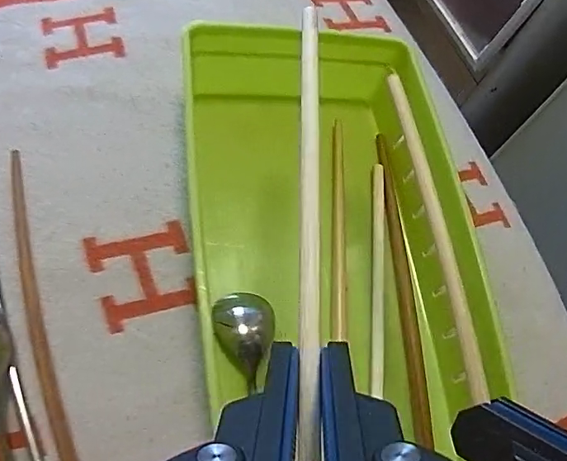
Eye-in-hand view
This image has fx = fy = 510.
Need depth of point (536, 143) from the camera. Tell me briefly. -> 0.631 meters from the camera.
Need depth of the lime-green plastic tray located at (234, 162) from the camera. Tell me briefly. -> 0.249 meters from the camera.
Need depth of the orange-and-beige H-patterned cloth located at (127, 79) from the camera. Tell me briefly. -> 0.258 meters from the camera.
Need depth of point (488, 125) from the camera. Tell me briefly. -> 0.750 meters from the camera.
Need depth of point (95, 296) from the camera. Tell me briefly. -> 0.208 meters from the camera.
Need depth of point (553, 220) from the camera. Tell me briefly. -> 0.630 meters from the camera.
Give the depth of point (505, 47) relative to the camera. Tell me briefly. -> Somewhere near 0.618 meters.
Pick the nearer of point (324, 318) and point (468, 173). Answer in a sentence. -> Point (324, 318) is closest.
